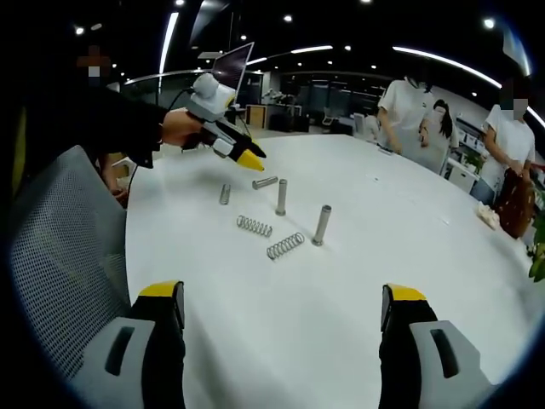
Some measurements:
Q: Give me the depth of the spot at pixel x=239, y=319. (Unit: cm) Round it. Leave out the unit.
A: 15
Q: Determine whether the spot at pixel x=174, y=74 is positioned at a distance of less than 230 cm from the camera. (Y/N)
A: N.
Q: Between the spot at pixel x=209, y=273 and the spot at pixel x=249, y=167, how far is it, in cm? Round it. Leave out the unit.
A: 20
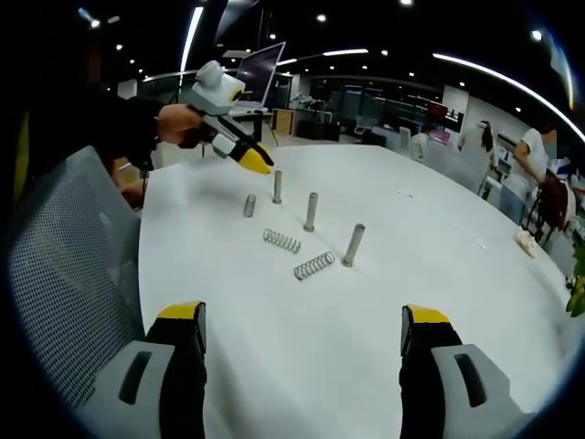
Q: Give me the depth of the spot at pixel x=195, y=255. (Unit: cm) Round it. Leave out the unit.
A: 22
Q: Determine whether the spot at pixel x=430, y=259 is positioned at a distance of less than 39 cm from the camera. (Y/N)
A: Y.
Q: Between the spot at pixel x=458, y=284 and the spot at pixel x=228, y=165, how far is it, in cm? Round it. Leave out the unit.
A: 58
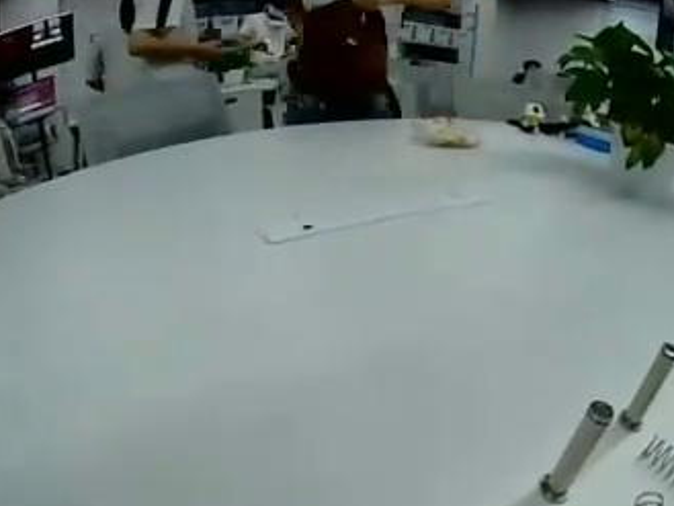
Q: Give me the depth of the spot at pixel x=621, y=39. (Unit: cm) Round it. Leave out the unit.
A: 62
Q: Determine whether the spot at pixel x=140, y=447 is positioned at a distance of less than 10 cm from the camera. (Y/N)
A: N.
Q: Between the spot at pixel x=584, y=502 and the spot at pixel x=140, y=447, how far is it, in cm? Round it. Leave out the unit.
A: 23
